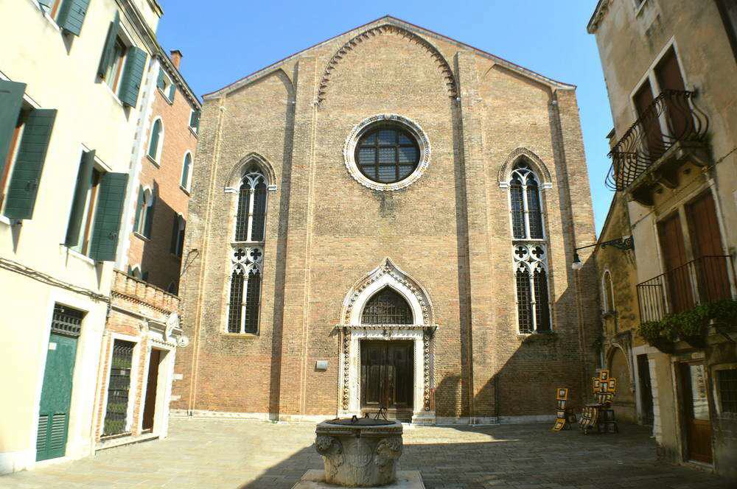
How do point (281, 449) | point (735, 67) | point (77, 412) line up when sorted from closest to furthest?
point (735, 67) < point (77, 412) < point (281, 449)

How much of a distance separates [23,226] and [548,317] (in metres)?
15.1

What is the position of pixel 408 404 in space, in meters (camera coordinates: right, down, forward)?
(1.30, 5.20, 17.05)

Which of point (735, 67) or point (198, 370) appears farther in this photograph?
point (198, 370)

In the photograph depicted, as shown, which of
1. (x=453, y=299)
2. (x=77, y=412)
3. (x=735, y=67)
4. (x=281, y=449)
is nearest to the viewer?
(x=735, y=67)

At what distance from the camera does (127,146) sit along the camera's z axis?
11.4 metres

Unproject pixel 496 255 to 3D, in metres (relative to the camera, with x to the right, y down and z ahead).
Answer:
(4.38, 0.39, 18.02)

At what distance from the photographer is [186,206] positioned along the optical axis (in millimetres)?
22484

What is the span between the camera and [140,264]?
1825cm

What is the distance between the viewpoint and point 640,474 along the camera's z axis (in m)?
8.48

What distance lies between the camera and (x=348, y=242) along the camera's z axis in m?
18.3

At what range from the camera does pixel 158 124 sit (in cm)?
1972

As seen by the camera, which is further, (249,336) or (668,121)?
(249,336)

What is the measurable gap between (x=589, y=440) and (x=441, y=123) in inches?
467

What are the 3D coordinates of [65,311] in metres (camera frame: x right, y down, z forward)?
(-5.38, 1.20, 9.35)

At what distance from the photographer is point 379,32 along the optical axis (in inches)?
821

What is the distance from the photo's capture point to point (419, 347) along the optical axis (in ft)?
56.5

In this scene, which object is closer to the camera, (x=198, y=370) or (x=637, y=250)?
(x=637, y=250)

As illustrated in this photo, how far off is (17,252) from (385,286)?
458 inches

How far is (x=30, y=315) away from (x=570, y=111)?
58.9 feet

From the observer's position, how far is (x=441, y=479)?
322 inches

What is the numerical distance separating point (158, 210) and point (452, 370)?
12162 millimetres

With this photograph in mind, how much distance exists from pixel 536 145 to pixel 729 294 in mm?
12050
